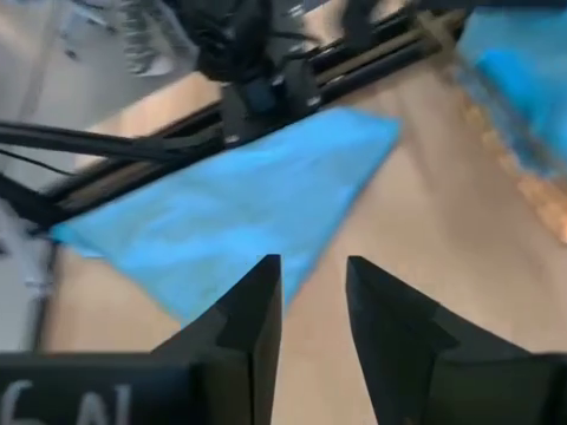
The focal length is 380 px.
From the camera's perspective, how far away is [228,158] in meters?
0.46

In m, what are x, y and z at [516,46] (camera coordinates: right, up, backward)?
(0.194, 0.138, -0.316)

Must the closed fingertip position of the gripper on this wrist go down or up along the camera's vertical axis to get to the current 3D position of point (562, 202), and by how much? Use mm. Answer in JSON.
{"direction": "up", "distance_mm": 25}

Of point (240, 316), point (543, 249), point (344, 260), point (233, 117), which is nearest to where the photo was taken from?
point (240, 316)

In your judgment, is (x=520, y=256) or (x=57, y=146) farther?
(x=57, y=146)

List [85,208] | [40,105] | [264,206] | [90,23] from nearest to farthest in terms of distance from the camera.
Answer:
1. [264,206]
2. [85,208]
3. [40,105]
4. [90,23]

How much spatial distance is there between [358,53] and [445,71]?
0.11 metres

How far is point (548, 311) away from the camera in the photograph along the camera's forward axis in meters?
0.27

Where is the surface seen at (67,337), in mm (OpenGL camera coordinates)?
(-257, -149, -452)

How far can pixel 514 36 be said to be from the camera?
321mm

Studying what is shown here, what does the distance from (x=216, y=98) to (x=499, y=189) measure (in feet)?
1.27

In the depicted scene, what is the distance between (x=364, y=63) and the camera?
17.54 inches

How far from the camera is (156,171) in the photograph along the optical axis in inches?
19.77

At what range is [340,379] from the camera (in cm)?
30.6

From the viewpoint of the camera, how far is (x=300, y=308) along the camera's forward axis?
0.35 m

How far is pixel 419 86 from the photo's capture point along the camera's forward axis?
16.35 inches

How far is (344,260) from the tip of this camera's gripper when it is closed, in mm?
251

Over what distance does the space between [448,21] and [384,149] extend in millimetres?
168

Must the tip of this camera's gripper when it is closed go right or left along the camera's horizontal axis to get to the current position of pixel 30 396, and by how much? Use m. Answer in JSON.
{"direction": "left", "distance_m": 0.032}

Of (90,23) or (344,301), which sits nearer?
(344,301)

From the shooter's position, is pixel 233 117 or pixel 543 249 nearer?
pixel 543 249

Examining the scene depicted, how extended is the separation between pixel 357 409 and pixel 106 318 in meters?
0.30

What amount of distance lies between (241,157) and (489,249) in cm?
27.5

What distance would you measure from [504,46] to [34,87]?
335.9 centimetres

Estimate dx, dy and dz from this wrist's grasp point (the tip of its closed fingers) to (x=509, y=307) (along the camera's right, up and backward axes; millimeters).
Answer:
(157, -52, -173)

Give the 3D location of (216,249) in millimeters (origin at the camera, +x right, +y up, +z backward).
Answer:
(-71, -40, -410)

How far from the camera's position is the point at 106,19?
2.89 m
